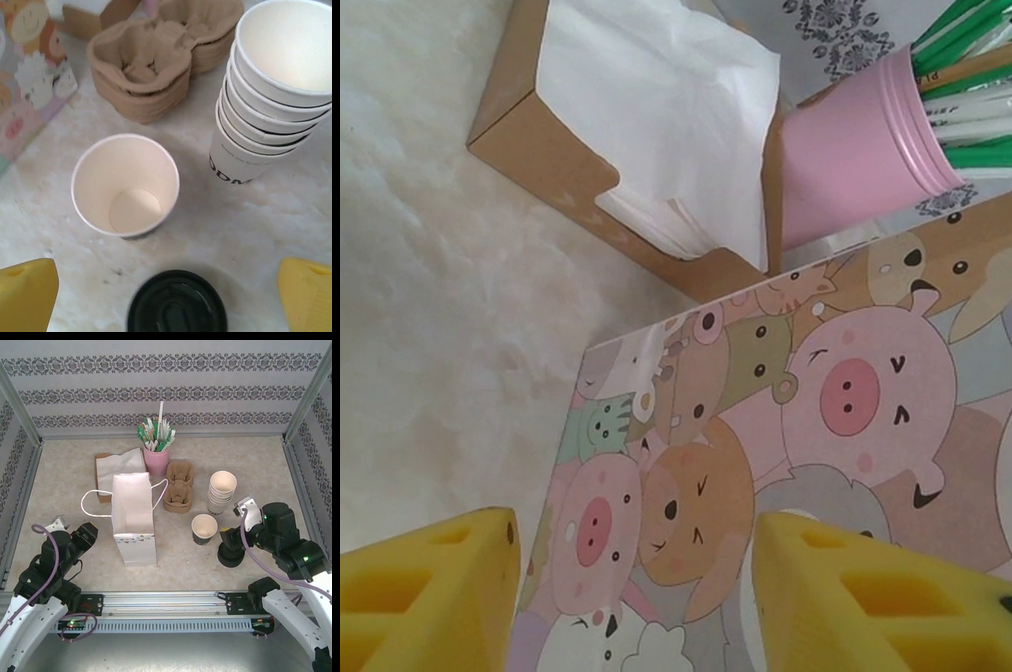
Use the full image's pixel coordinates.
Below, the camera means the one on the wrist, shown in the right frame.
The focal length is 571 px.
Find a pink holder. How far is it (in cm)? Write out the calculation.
Position in the image: (852, 159)
Endpoints: (784, 177), (926, 119)
Size in pixels = √((926 - 784)² + (177 - 119)²) = 153 px
True size ≈ 10.3 cm
Depth = focal length · true size / size in pixels = 571 · 10.3 / 153 = 38.4 cm
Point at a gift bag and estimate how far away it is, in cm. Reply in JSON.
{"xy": [831, 455], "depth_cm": 17.6}
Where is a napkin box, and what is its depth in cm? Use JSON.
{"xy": [541, 138], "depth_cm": 27.6}
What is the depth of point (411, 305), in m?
0.25
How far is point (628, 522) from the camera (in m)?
0.23
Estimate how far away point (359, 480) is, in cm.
21.7
